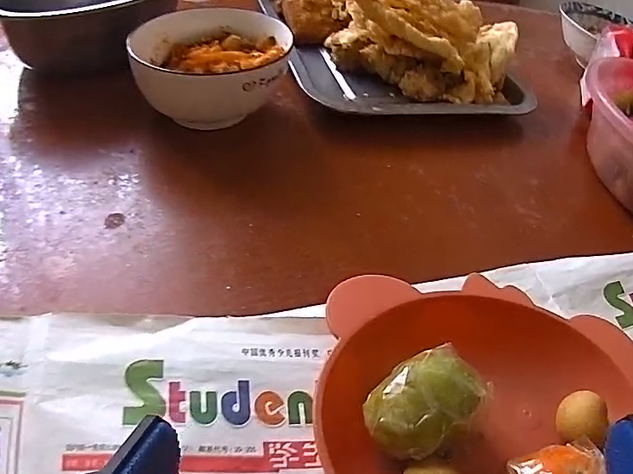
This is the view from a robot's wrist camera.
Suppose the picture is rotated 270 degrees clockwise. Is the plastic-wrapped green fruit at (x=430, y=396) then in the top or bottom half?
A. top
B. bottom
A. top

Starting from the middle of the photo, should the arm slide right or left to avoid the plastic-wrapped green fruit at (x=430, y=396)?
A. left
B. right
A. left

